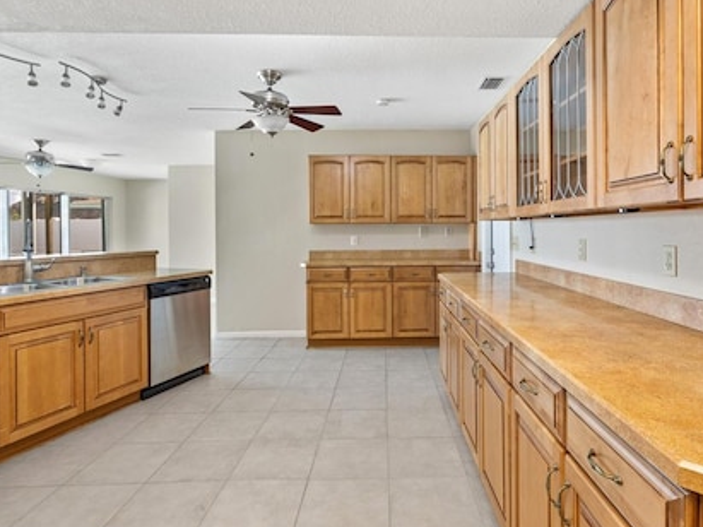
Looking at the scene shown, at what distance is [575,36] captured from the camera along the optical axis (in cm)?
185

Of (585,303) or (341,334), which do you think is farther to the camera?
(341,334)

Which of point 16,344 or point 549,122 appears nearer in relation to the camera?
point 549,122

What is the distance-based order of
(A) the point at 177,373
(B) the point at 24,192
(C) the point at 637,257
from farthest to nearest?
(B) the point at 24,192
(A) the point at 177,373
(C) the point at 637,257

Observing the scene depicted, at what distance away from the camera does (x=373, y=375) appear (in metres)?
4.27

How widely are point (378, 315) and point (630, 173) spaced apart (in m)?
3.87

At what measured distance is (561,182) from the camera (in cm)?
210

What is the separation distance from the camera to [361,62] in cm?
328

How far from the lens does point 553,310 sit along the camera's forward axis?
2.01 metres

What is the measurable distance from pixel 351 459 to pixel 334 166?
3.45 metres

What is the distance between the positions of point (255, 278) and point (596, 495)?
16.6ft

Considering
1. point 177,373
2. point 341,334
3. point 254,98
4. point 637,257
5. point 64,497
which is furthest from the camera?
point 341,334

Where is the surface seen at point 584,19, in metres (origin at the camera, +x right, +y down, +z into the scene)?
(0.96, -1.01, 1.75)

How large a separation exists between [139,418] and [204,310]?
116cm

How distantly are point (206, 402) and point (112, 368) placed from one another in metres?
0.71

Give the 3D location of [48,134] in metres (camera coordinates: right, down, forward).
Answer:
(-3.78, -1.66, 6.14)

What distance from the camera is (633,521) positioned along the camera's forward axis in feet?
2.96

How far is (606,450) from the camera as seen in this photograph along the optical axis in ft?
3.27

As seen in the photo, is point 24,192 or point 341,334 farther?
point 24,192

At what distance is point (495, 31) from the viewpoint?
2036 millimetres

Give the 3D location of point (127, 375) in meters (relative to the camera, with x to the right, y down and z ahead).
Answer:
(-1.65, 0.82, 3.74)

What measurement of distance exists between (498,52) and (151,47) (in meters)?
2.34

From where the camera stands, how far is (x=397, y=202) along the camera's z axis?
5.35 metres
